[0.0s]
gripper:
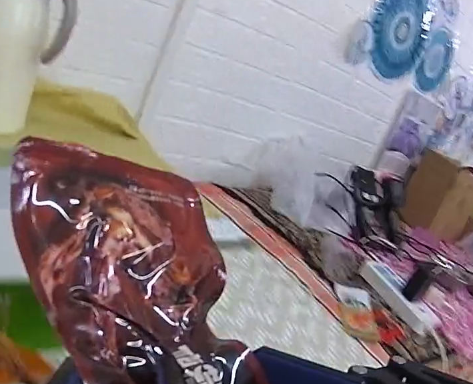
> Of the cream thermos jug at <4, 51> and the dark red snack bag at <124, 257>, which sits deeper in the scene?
The cream thermos jug
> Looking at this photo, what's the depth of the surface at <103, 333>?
Approx. 0.146 metres
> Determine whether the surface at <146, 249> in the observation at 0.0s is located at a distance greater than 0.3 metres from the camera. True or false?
False
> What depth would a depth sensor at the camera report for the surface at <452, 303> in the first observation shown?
Approx. 1.086 metres
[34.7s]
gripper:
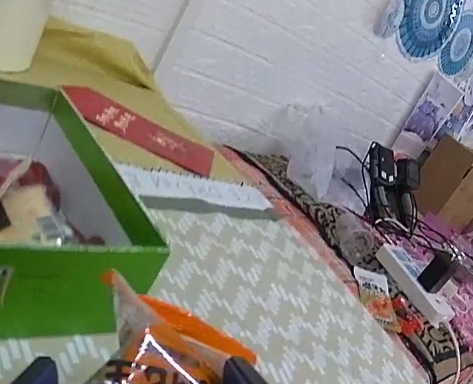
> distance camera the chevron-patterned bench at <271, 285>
Approx. 0.441 metres
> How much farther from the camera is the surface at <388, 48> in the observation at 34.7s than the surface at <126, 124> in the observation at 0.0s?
0.312 metres
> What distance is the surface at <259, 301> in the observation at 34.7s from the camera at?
Approx. 0.413 metres
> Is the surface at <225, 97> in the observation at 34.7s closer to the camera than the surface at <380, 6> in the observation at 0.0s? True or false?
True
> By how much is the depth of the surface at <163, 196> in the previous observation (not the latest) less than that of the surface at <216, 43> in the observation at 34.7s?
0.701 metres
